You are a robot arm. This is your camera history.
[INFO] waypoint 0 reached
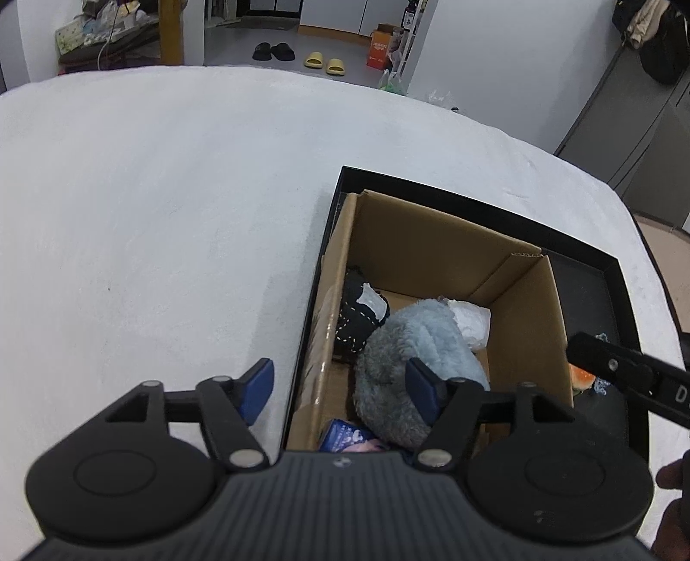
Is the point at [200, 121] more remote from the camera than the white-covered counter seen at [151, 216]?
yes
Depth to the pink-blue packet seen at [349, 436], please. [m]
0.172
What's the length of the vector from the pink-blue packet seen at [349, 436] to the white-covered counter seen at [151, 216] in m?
0.268
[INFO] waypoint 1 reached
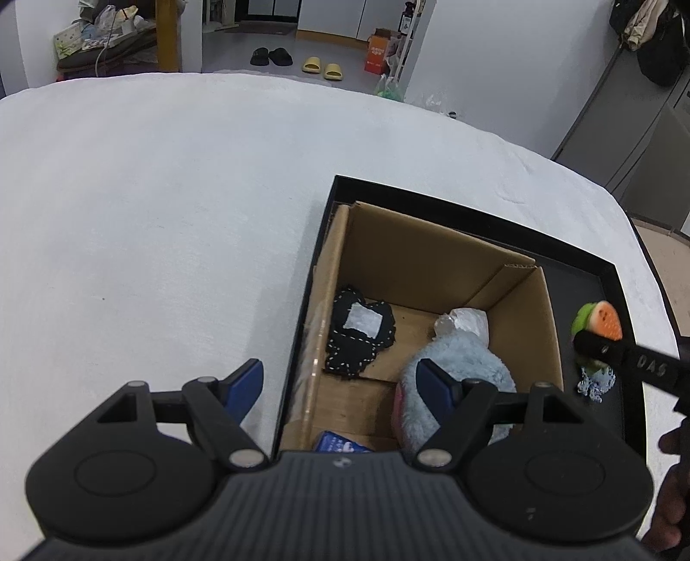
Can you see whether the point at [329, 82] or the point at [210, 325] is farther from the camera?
point at [329, 82]
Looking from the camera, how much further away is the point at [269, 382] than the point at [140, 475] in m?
0.176
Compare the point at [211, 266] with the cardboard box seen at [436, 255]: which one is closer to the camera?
cardboard box seen at [436, 255]
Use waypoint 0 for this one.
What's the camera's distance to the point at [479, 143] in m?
0.478
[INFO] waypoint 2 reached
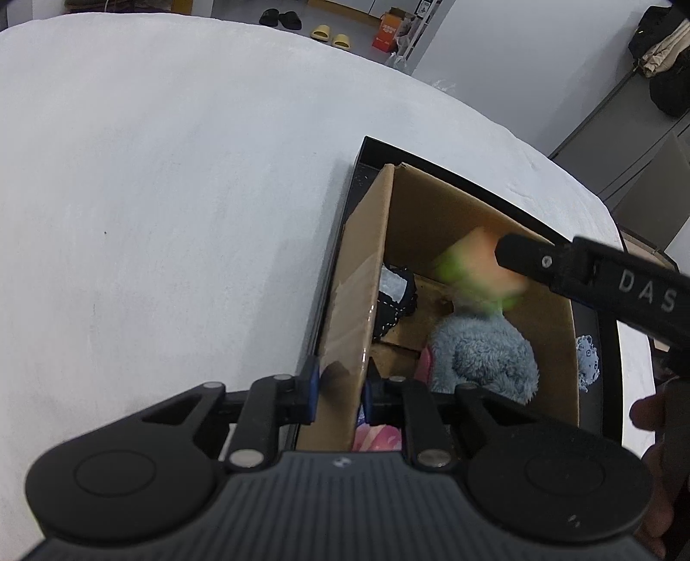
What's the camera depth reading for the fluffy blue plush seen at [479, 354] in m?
0.170
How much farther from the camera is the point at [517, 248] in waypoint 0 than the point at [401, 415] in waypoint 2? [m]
0.110
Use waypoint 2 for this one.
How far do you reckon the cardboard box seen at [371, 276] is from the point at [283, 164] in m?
0.198
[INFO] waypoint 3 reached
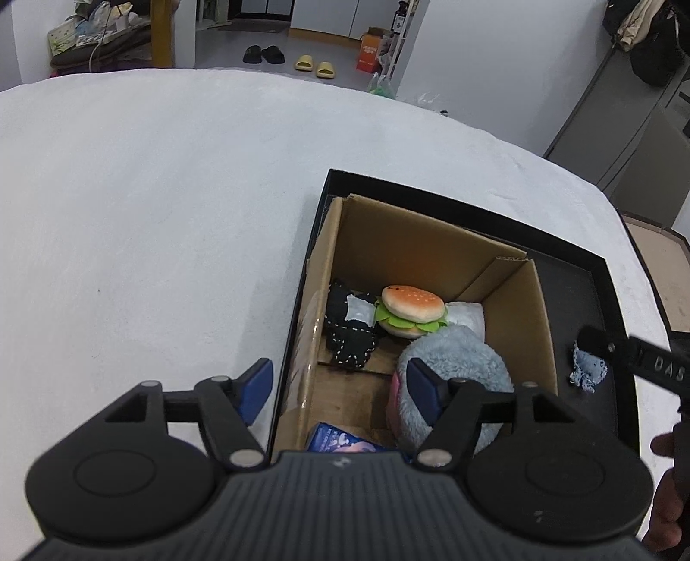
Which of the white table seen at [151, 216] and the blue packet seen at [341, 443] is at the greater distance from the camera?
white table
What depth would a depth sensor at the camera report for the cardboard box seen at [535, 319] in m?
0.188
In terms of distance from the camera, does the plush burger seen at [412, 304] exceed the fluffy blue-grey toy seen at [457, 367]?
yes
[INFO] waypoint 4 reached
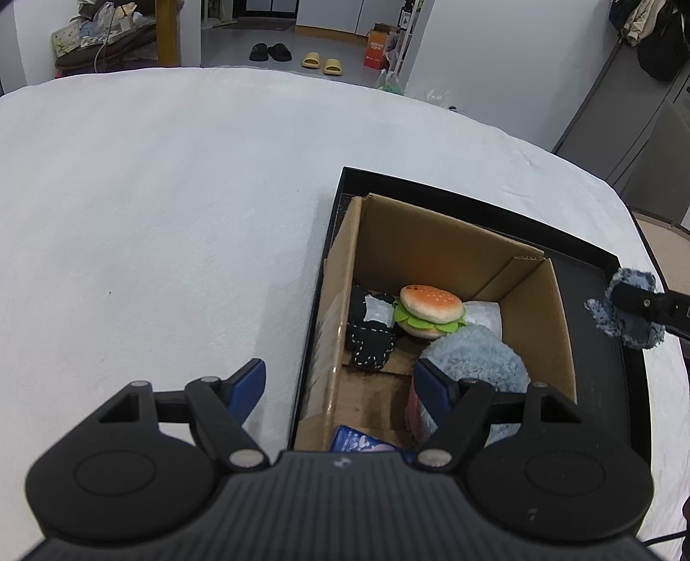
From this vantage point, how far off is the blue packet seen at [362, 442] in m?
0.170
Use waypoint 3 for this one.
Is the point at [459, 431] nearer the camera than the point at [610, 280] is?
yes
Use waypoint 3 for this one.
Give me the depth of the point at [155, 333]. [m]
0.217
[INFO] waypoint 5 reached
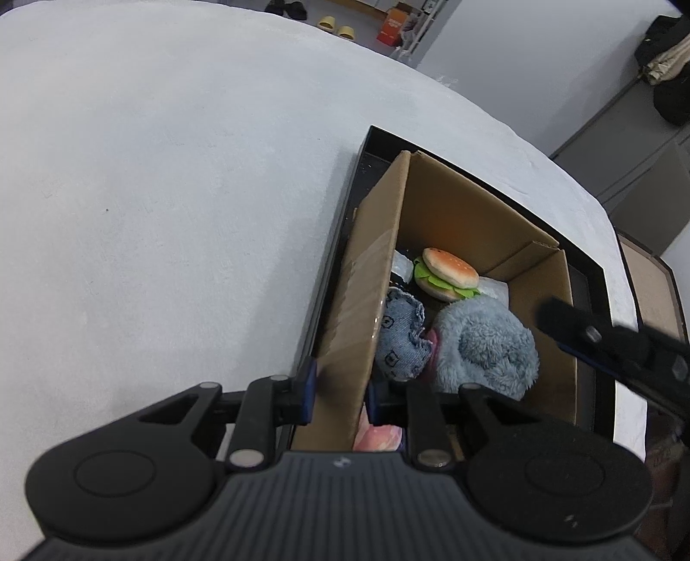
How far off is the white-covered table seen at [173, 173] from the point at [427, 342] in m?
0.233
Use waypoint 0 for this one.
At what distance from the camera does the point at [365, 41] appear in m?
1.894
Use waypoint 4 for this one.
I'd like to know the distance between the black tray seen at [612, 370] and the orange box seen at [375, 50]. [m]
2.003
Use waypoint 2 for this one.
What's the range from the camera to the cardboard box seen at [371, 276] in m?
0.135
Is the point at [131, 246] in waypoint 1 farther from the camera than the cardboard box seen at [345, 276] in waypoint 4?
yes
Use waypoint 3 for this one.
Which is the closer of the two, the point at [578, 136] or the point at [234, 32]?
point at [578, 136]
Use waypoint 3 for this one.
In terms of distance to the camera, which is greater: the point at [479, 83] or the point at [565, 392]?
point at [479, 83]
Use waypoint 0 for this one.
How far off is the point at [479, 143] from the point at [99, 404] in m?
0.612
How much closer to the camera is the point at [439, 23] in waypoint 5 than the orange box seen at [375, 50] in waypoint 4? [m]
0.547
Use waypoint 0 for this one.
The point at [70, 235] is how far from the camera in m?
0.244
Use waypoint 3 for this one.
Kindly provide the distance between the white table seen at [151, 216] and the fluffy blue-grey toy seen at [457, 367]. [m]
0.299
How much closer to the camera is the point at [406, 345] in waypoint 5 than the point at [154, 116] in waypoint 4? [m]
0.198
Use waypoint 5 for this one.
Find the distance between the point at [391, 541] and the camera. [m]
0.037
